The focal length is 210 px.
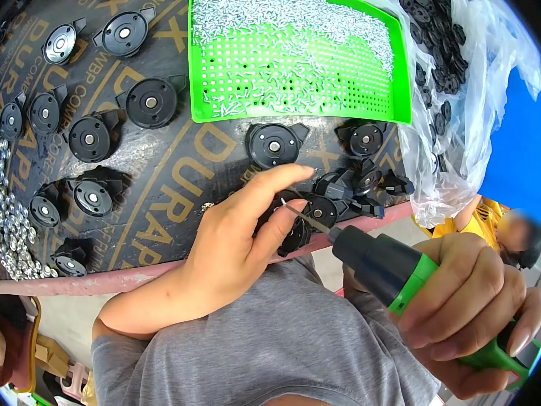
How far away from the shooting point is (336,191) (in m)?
0.220

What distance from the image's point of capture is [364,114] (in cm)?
20.8

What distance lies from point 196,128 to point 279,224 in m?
0.111

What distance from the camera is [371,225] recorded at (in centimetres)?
27.5

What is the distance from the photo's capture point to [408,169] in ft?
0.876

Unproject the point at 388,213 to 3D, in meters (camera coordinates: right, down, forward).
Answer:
(0.187, 0.017, 0.289)

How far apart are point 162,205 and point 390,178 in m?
0.286

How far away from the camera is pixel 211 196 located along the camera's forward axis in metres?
0.195

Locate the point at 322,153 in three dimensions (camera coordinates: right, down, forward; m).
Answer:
(0.058, -0.054, 0.219)

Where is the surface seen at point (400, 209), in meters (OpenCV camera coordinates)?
(0.211, 0.010, 0.290)

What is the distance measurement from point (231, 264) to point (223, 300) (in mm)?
40

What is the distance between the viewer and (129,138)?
149 mm

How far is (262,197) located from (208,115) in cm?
8.4

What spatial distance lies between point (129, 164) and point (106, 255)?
0.108 m

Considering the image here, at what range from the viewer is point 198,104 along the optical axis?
5.90 inches

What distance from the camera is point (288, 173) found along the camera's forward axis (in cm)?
14.5

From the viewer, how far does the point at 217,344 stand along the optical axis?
14.9cm
